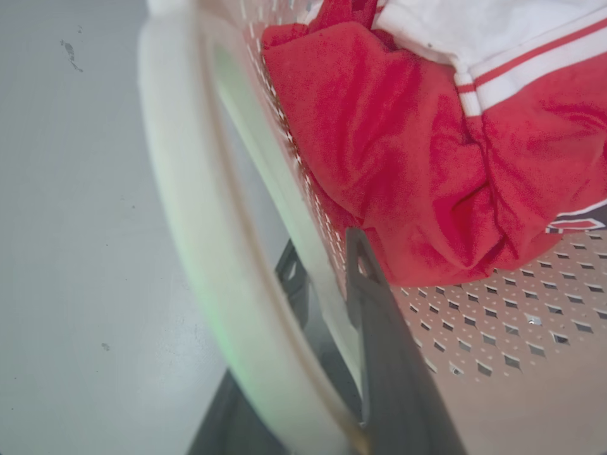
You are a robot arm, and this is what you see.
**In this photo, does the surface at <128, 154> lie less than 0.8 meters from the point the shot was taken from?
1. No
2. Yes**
2.

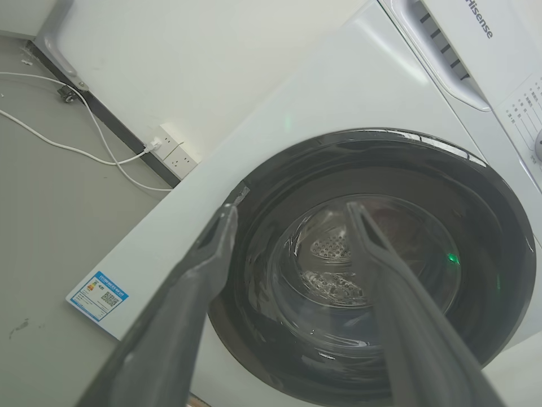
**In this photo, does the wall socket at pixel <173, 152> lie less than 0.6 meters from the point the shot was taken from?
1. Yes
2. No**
2.

